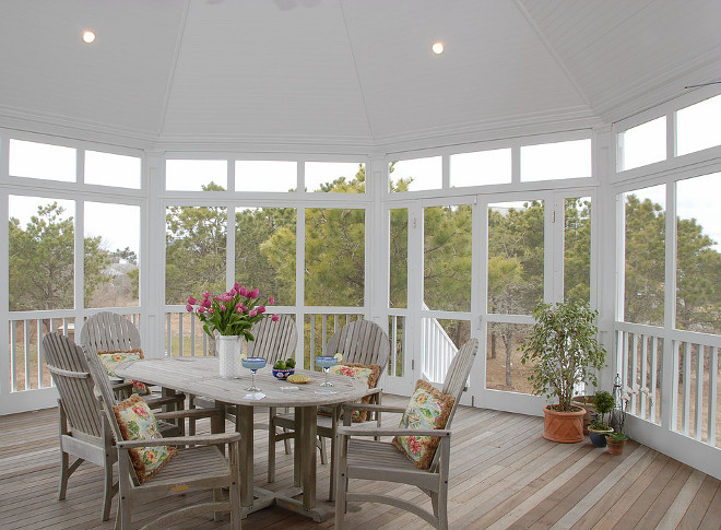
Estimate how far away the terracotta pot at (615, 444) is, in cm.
451.2
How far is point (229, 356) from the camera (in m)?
3.662
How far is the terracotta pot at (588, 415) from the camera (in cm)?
514.8
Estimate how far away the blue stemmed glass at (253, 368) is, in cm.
328.3
